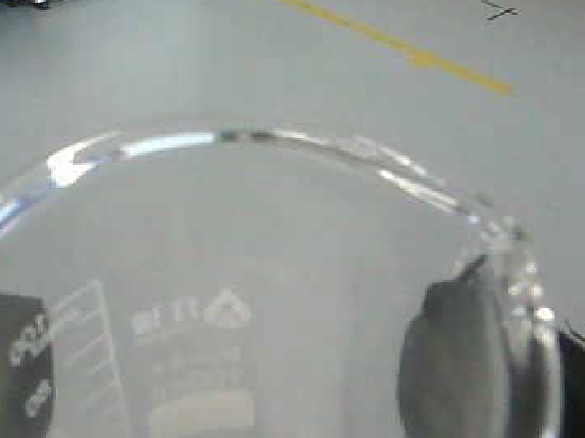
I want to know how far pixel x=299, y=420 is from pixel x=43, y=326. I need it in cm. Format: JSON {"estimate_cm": 3.8}
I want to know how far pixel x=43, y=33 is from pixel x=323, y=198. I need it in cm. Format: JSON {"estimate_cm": 235.3}
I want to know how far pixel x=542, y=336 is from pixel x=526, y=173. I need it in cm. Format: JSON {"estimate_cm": 190.3}
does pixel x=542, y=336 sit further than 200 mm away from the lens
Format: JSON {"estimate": false}
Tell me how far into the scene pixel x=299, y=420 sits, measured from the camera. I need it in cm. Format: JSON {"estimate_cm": 11.9}
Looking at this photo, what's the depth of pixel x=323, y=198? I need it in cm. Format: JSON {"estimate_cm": 11.3}
